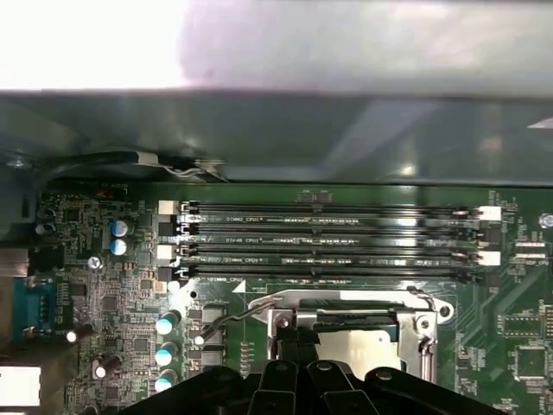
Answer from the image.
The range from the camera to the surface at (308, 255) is 17.3 centimetres.
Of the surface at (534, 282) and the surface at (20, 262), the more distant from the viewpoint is the surface at (534, 282).
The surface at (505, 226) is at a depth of 17.5 centimetres.
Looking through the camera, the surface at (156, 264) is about 17.1 centimetres away.
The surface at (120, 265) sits 17.5 centimetres from the camera.
